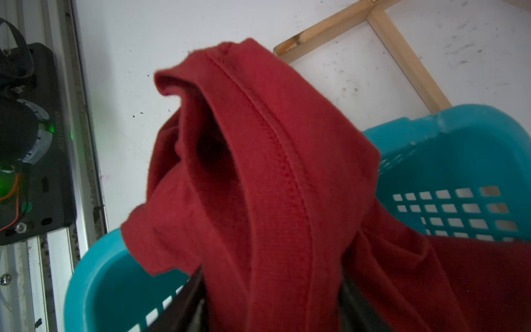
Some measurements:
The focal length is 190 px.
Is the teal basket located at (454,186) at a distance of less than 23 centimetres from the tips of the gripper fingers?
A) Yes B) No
A)
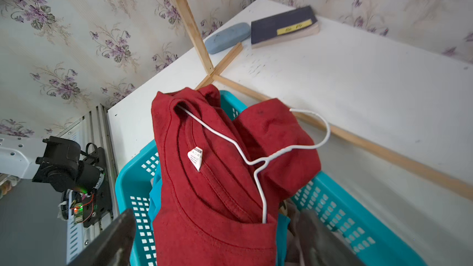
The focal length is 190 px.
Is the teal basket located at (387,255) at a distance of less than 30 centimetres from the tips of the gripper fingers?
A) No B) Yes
B)
